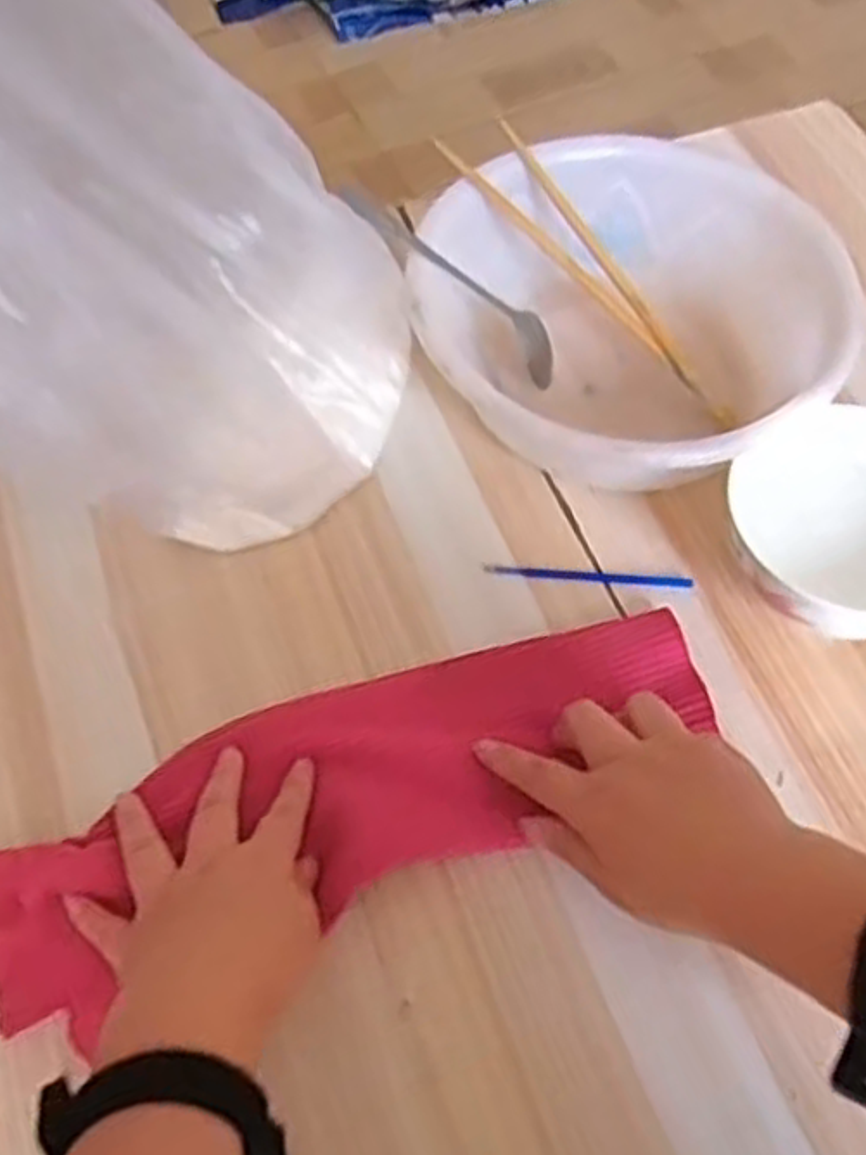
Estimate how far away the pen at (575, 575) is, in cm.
59.6
